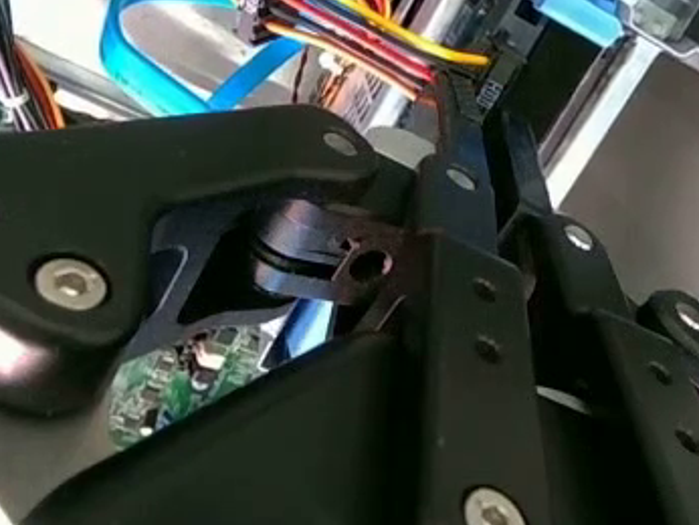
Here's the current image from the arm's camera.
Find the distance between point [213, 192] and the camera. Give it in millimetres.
95 millimetres

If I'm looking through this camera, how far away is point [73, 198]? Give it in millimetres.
83 millimetres

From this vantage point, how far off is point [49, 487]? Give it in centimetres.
6.9 centimetres

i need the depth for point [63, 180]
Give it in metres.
0.084 metres

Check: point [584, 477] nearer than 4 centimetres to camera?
nope

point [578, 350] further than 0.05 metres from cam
yep

